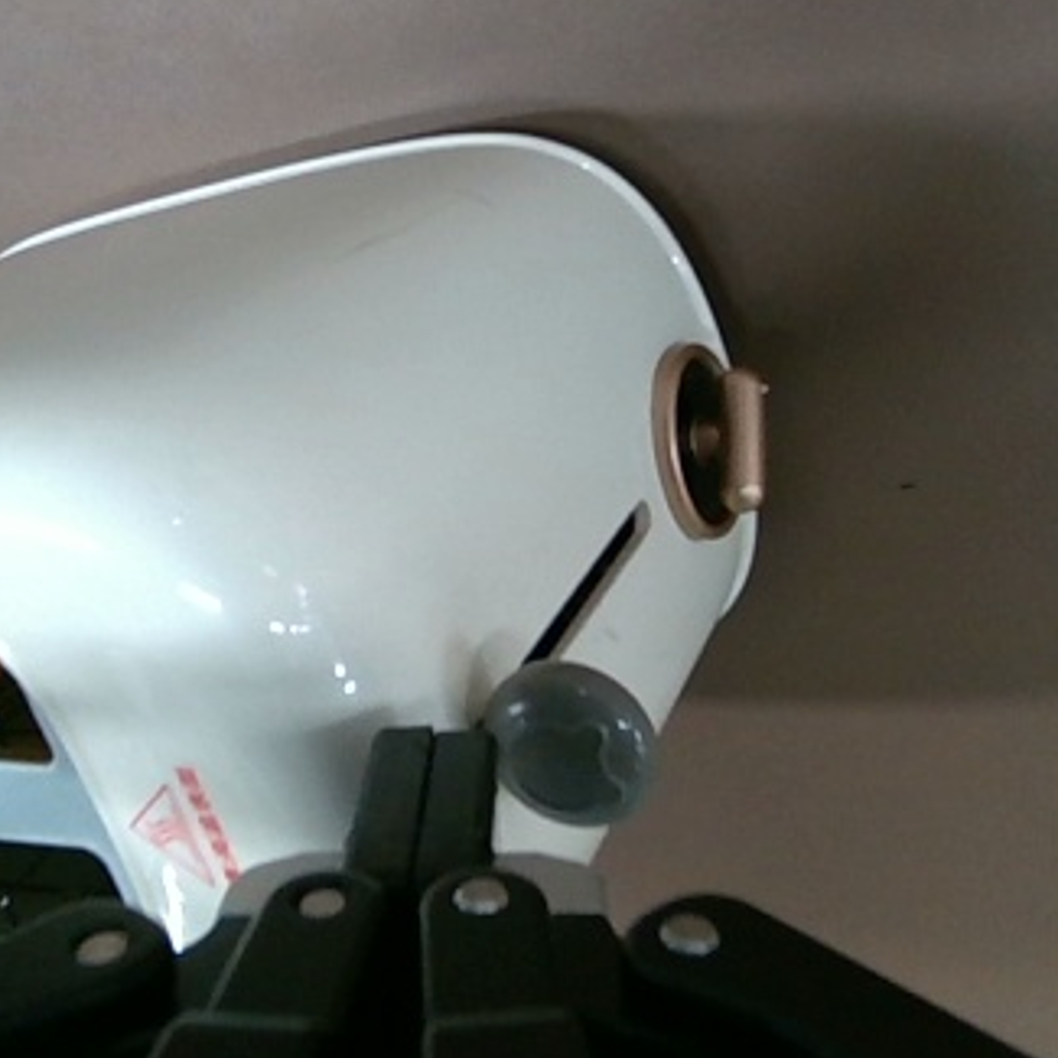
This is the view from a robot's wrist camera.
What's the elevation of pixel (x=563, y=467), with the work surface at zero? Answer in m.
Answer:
approximately 0.091 metres
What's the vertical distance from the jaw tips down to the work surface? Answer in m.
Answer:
approximately 0.153 metres
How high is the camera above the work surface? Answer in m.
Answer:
approximately 0.258 metres
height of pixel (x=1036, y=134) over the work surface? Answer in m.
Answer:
approximately 0.000 metres
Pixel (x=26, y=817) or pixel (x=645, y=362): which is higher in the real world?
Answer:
pixel (x=26, y=817)
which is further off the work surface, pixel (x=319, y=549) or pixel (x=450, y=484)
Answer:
pixel (x=319, y=549)
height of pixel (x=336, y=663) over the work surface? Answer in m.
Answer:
approximately 0.150 metres
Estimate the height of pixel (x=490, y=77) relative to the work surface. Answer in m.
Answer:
approximately 0.000 metres
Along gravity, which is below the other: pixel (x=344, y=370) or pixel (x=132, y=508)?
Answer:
pixel (x=344, y=370)
